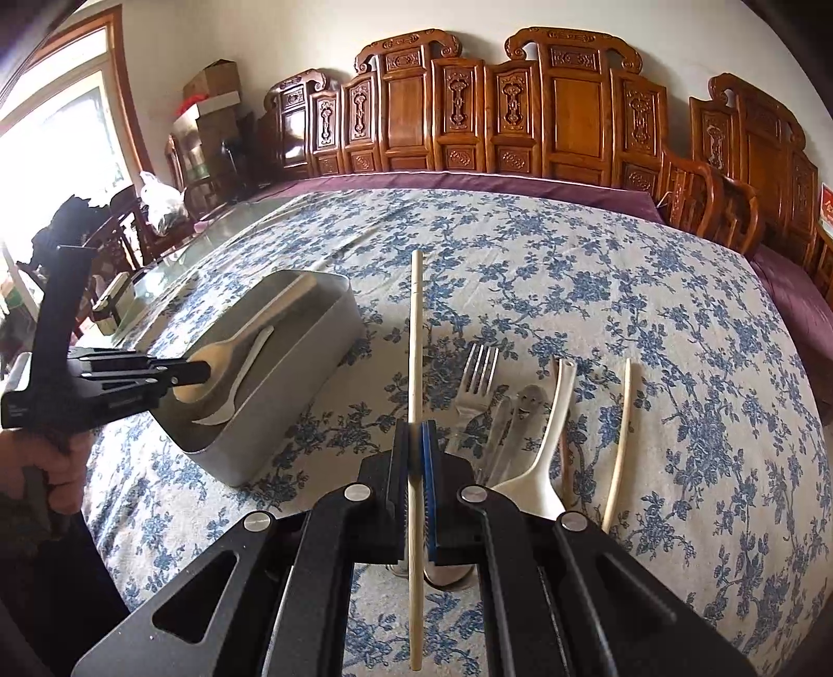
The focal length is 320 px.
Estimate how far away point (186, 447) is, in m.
0.231
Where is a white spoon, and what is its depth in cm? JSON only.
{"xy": [218, 419], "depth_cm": 25.2}
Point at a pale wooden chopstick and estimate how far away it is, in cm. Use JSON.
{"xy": [626, 400], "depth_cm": 21.2}
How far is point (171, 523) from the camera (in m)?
0.181
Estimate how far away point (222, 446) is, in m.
0.179
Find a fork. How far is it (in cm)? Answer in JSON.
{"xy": [472, 400], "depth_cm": 23.9}
